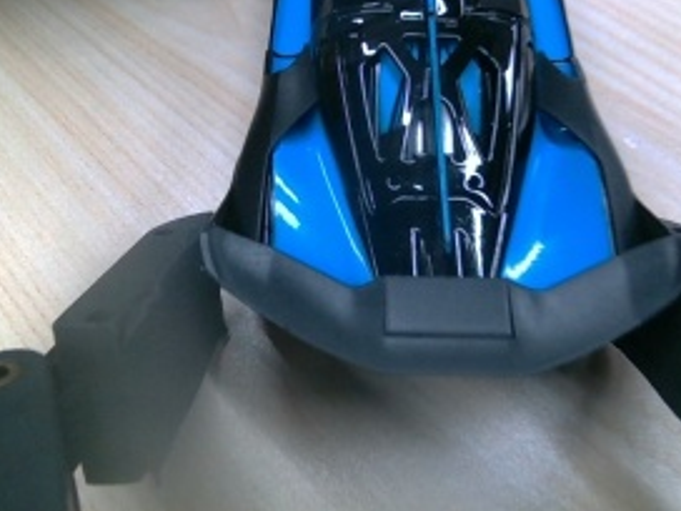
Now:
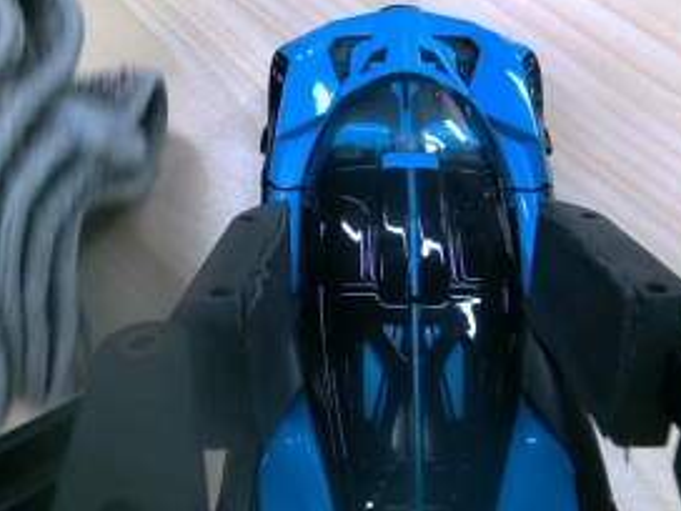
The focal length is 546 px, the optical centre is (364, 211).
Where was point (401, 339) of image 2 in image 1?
[425, 49]
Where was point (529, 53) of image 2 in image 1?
out of view
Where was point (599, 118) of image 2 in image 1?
out of view
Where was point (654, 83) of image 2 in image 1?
out of view
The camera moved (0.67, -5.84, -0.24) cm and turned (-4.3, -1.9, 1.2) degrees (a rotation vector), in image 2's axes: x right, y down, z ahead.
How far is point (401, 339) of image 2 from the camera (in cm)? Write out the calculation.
Same point in image 1: (425, 49)
Lens distortion: small
With the camera's turn undone = (425, 49) rotated by (4.3, 1.9, -1.2) degrees = (441, 1)
Disparity in y = 1 − 339 = -338 px
Pixels from centre = 1 − 211 = -210 px
Depth = (focal length × move down − pixels from centre × move ahead) ÷ disparity = (546 × (-5.84) − (-210) × (-0.24)) ÷ (-338) = (-3188.64 − 50.4) ÷ (-338) = -3239.04 ÷ (-338) = 9.6 cm
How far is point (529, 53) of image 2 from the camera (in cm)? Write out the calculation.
Same point in image 1: out of view, so can't triangulate
Estimated depth ≈ 13.3 cm
